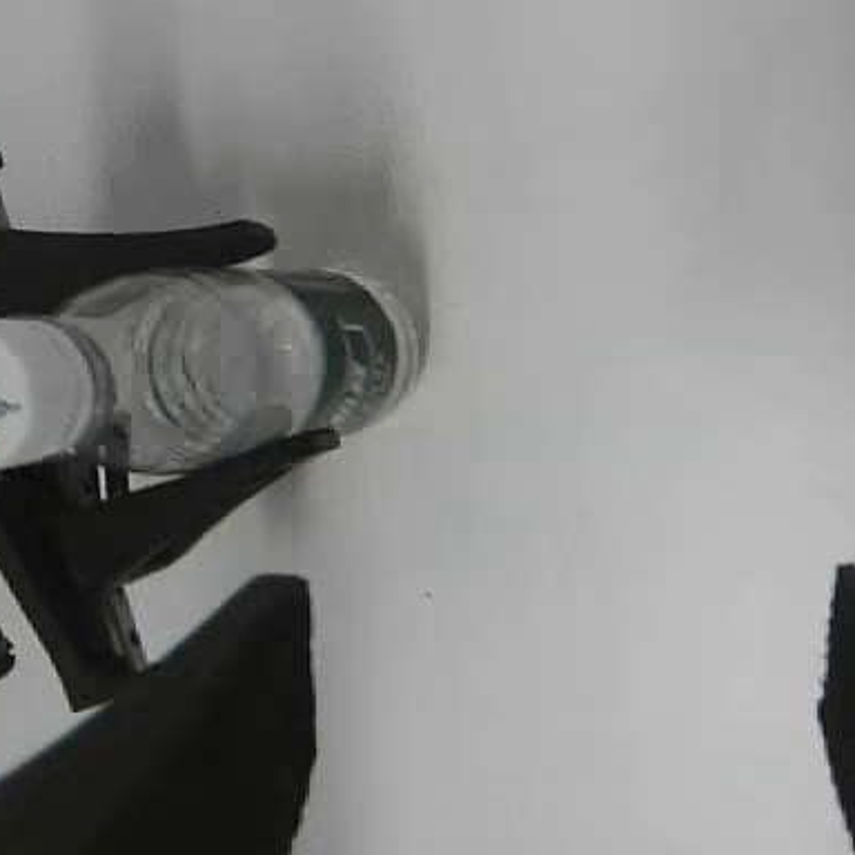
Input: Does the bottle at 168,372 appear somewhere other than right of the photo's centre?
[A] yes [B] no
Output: A
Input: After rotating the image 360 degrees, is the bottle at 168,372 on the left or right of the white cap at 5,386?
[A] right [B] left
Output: A
